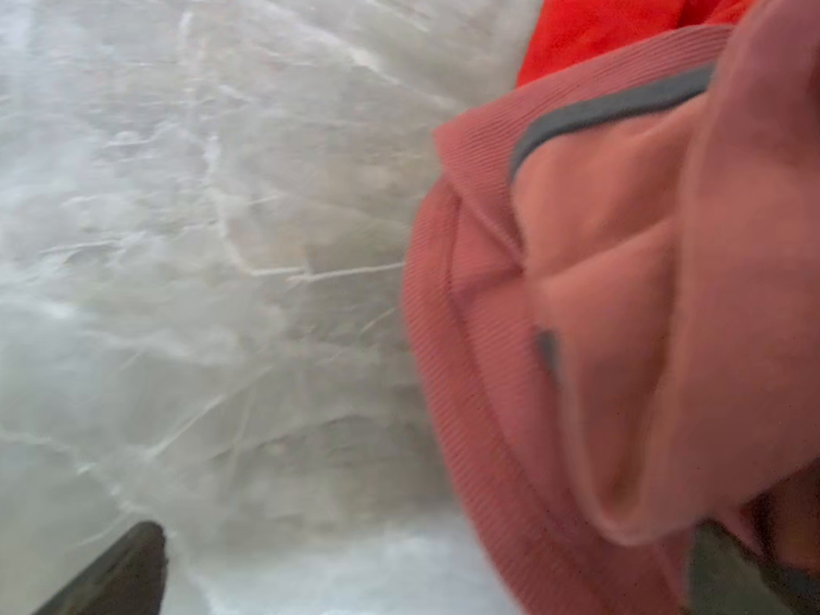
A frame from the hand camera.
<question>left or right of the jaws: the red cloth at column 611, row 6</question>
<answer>Right</answer>
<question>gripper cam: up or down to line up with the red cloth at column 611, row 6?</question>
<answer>Up</answer>
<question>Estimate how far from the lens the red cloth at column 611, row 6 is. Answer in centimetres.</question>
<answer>22.7cm</answer>
